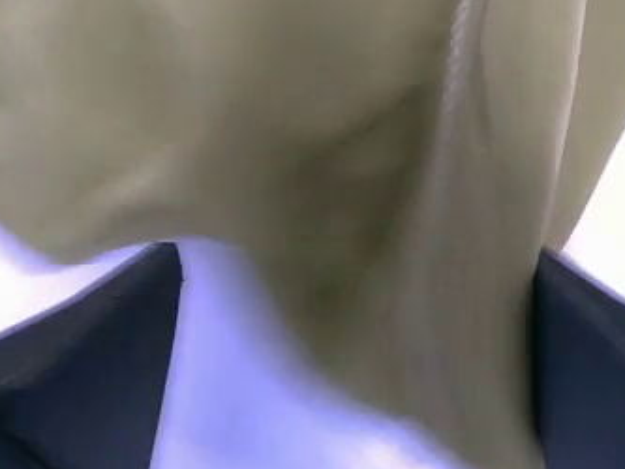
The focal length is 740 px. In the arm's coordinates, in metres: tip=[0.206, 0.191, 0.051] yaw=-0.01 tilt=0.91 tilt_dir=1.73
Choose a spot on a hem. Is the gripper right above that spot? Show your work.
Hem: at (440, 314)
Going straight down, the gripper lands at: (382, 243)
Error right in the image ~ 0.017 m
Error up in the image ~ -0.013 m
Image right, in the arm's axes = (cos(yaw), sin(yaw)) = (cos(-0.01), sin(-0.01)) = (1.000, -0.010)
Image up, in the arm's axes = (-sin(yaw), cos(yaw)) = (0.010, 1.000)
Move = error right * image right + error up * image up = 0.017 * (1.000, -0.010) + (-0.013) * (0.010, 1.000) = (0.017, -0.013) m
New position = tip + move = (0.206, 0.191) + (0.017, -0.013) = (0.223, 0.178) m
Distance to move = sqrt(0.017**2 + (-0.013)**2) = 0.021 m
Lined up (within 0.02 m)? 0.021 >= 0.02, so no
